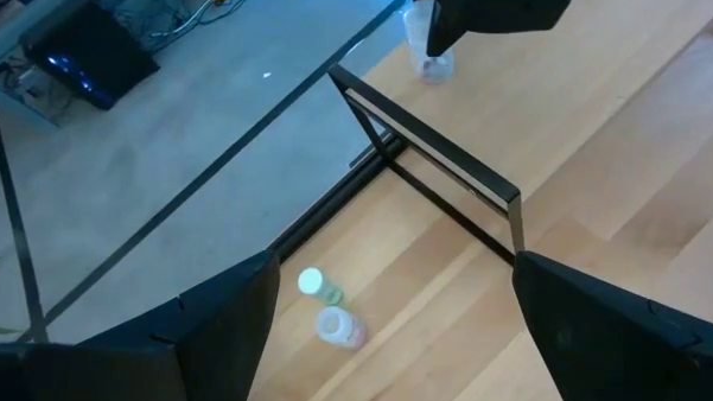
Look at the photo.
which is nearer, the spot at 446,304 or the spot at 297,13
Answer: the spot at 446,304
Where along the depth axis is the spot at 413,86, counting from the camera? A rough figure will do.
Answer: 14 inches
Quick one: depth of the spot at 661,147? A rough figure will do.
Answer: 15 inches
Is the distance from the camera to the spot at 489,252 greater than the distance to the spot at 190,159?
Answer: no
